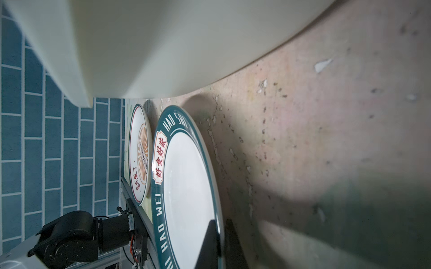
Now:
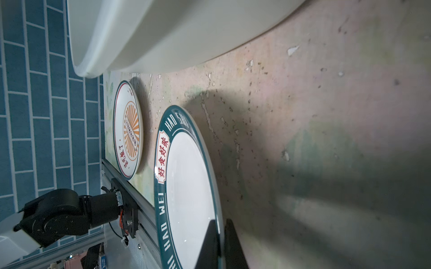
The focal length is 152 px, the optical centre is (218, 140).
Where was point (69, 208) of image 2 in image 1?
[81, 233]
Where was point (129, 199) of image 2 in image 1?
[139, 224]
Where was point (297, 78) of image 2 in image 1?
[333, 102]
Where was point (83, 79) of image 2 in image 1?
[109, 102]
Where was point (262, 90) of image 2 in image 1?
[280, 118]
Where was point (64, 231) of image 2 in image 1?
[74, 258]
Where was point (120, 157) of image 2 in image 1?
[134, 179]
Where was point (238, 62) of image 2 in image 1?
[249, 83]
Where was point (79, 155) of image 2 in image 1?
[101, 174]
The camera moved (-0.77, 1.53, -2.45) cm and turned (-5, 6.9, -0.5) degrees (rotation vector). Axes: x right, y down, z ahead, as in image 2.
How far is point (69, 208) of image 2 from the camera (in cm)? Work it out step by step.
Match in image 1: (81, 233)
Lens distortion: small, but non-square pixels can throw off triangulation
Depth by eye ≈ 28.3 cm
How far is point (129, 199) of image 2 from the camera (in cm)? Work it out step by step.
Match in image 1: (139, 224)
Lens distortion: small, but non-square pixels can throw off triangulation
Depth by eye ≈ 32.7 cm
